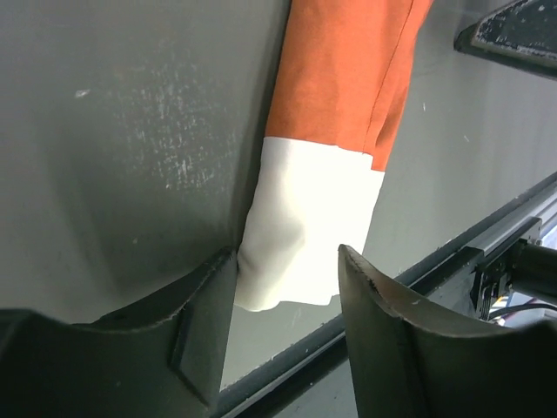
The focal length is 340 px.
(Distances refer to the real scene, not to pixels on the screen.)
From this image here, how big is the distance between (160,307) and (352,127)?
0.113 m

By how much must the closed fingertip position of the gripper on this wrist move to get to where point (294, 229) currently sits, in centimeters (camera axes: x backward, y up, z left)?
(-0.1, 1.0, -0.4)

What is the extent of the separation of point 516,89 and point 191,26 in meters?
0.334

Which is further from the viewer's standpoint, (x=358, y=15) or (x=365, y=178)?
(x=365, y=178)

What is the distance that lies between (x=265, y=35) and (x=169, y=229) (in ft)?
0.285

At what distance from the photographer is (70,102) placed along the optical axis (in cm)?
10.1

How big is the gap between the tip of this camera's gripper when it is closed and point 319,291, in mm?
41

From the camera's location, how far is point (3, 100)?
0.091 metres

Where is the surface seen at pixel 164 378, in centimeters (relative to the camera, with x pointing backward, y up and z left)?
(-6.5, -3.3, 2.3)

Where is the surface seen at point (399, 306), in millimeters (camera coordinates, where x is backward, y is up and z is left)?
(-81, -23, -28)

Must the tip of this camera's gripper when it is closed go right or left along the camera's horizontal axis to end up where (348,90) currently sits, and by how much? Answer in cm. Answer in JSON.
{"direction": "right", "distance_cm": 2.8}

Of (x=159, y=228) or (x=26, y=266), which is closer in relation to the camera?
(x=26, y=266)

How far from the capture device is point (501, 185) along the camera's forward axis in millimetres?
362

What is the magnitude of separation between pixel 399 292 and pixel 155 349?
0.206ft

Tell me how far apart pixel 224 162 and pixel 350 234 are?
79 mm

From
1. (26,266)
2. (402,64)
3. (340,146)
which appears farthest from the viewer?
(402,64)

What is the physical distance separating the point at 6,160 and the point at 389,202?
0.200 metres

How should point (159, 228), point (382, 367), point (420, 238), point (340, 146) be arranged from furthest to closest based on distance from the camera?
point (420, 238) → point (340, 146) → point (159, 228) → point (382, 367)

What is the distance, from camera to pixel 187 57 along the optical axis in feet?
0.393

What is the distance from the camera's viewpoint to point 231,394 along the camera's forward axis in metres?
0.180

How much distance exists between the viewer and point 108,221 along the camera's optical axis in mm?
116

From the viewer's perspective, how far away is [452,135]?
0.859 feet

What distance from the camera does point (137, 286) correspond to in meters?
0.129

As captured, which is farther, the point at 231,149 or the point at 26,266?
the point at 231,149

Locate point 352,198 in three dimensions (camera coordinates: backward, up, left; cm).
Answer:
(-17.1, 0.5, -3.5)

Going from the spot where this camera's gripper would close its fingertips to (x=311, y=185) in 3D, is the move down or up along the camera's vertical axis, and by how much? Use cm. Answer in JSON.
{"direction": "up", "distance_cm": 3.0}

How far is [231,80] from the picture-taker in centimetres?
13.3
